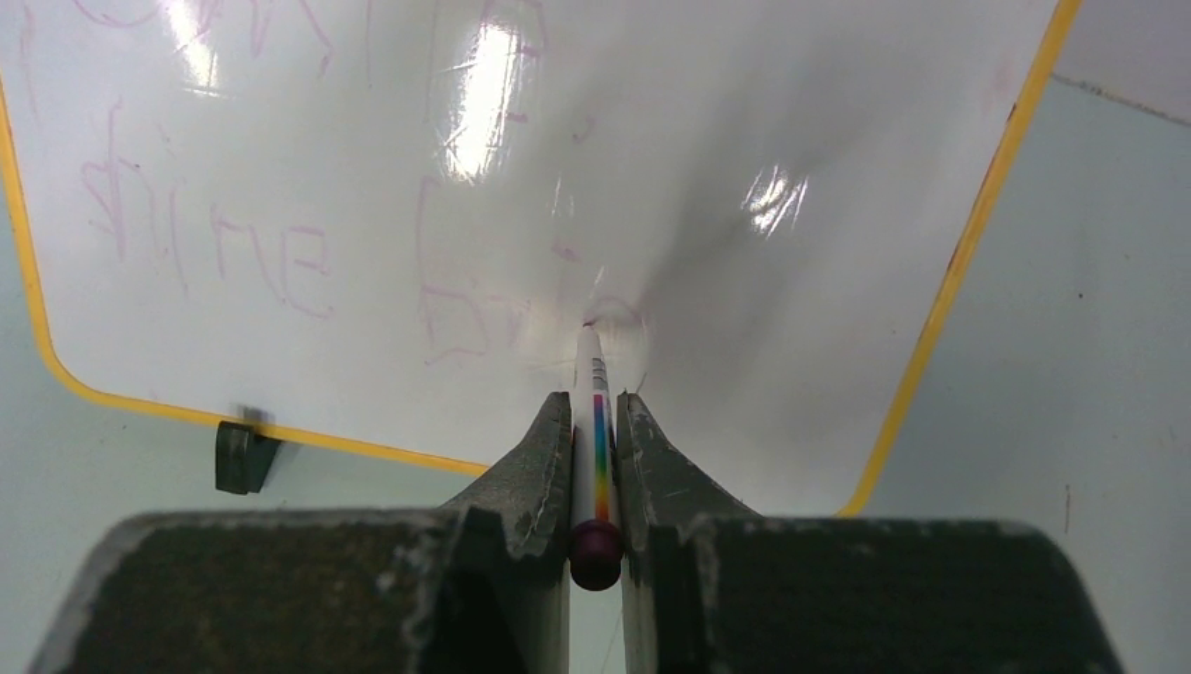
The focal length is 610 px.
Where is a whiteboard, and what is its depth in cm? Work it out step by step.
Position in the image: (344, 190)
Edge pixels: (23, 256), (950, 256)
Apparent size = 950 - 23 = 927 px
True size ~ 34.9 cm
Depth = focal length * true size / apparent size = 610 * 34.9 / 927 = 23.0 cm
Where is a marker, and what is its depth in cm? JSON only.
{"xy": [597, 546], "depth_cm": 9.0}
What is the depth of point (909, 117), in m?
0.197
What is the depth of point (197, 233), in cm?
22.6
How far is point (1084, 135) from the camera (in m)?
0.417
